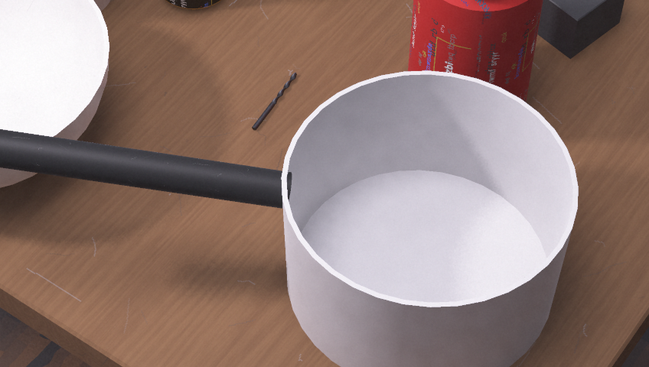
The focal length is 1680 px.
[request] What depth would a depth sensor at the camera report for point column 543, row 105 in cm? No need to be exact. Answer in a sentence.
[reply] The depth of point column 543, row 105 is 112 centimeters.
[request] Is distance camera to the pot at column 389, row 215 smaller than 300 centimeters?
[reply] Yes.
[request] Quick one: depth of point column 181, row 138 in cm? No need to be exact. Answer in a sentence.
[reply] Seen from the camera, point column 181, row 138 lies at a depth of 110 centimeters.
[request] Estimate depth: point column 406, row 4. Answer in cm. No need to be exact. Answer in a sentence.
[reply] The distance from the camera to point column 406, row 4 is 118 centimeters.
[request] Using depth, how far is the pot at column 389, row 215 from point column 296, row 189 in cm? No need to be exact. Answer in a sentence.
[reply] Between the pot at column 389, row 215 and point column 296, row 189, the distance is 8 centimeters.
